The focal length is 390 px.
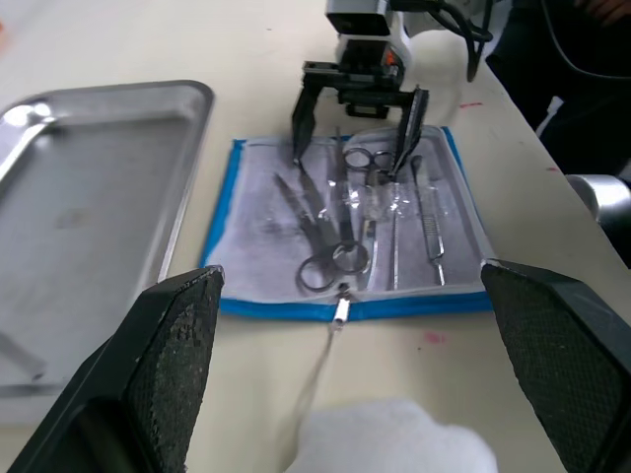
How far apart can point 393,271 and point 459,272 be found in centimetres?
3.9

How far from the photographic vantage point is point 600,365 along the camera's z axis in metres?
0.060

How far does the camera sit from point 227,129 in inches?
13.71

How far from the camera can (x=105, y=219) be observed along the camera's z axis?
0.297 meters

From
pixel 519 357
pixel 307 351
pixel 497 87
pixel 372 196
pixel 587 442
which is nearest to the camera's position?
pixel 587 442

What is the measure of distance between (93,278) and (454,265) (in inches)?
9.36

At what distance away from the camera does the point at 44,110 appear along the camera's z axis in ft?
1.250

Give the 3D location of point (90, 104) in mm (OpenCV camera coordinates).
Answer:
(-227, -131, 383)

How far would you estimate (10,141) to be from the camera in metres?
0.350

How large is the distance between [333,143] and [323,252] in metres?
0.110

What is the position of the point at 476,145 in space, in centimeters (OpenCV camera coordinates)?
(12.6, -7.2, 30.6)

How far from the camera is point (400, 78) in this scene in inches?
11.99

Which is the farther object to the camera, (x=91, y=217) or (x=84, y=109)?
(x=84, y=109)

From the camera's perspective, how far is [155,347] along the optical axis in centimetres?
6.2

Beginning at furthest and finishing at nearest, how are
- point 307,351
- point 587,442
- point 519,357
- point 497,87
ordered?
point 497,87, point 307,351, point 519,357, point 587,442

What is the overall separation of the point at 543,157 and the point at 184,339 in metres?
0.304

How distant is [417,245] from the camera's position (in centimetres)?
24.7

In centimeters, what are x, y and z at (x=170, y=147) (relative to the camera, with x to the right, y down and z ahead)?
(-13.0, -7.8, 34.1)

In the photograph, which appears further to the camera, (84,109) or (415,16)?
(84,109)

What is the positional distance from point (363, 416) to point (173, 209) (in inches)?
7.75

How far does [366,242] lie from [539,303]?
17.6 centimetres

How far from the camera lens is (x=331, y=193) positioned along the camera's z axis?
28.1 centimetres

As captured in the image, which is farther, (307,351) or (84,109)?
(84,109)
